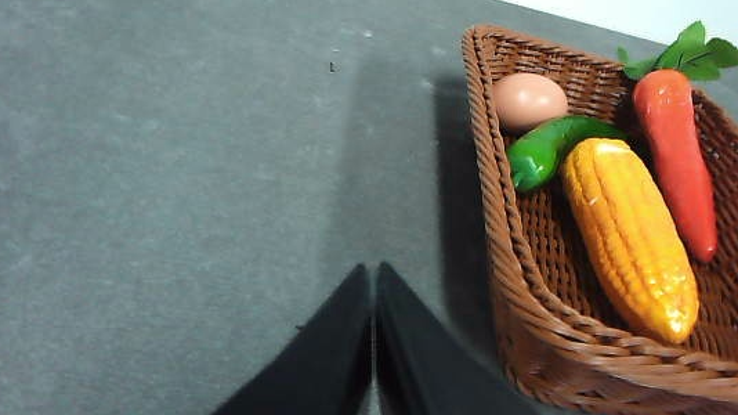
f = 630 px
depth from camera for the corn
(A) 53.1cm
(B) 29.1cm
Answer: B
How much more forward travel do the fingers need to be level with the basket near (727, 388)?
(A) 6.9cm
(B) 4.3cm
Answer: A
gap between jaw tips and the green pepper?
(A) 25.9cm
(B) 45.4cm
Answer: A
Is the egg inside 61cm of the manipulator's finger tips?
(A) Yes
(B) No
Answer: A
Relative to the gripper's current aim, how far over and up or down is the basket?
(A) left 12.2cm, down 9.0cm
(B) right 12.2cm, down 9.0cm
(C) right 12.2cm, up 9.0cm
(D) left 12.2cm, up 9.0cm
Answer: B
